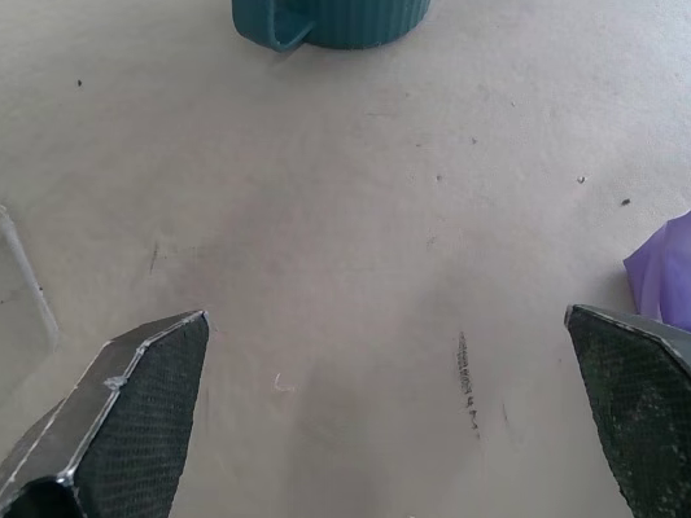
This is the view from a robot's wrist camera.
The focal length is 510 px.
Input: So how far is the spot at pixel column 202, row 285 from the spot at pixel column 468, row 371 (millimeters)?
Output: 85
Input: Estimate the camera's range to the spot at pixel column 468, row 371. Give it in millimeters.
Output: 145
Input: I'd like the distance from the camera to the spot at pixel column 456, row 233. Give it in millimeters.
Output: 172
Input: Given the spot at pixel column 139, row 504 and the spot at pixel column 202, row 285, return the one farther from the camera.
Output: spot at pixel column 202, row 285
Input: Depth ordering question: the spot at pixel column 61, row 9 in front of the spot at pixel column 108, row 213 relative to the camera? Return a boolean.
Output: false
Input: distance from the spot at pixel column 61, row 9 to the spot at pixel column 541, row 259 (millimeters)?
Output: 239
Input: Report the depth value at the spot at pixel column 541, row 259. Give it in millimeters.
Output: 167
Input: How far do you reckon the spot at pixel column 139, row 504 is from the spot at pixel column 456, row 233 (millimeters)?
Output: 130
